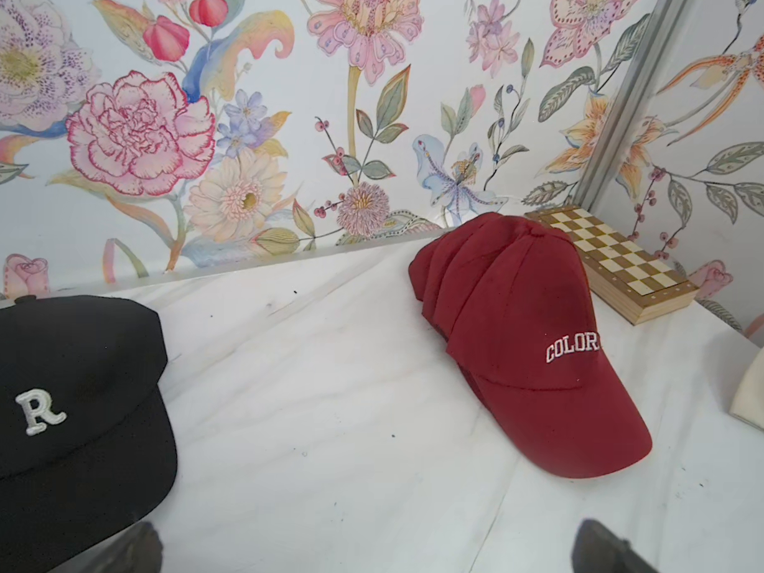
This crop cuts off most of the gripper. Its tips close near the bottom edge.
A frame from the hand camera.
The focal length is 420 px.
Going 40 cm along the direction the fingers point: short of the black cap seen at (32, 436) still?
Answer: no
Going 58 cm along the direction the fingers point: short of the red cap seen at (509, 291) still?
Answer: no
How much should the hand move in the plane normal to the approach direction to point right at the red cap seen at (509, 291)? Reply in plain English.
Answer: To center the red cap seen at (509, 291) on the tool axis, the gripper moves 0.136 m right and 0.082 m down.
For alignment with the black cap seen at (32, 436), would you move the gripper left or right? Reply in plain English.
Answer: Aligning the TCP with the black cap seen at (32, 436) requires a shift to the left.
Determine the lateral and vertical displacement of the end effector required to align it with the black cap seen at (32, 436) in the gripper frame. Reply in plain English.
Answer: The in-plane displacement from the gripper axis to the black cap seen at (32, 436) amounts to 0.255 m left and 0.136 m down.
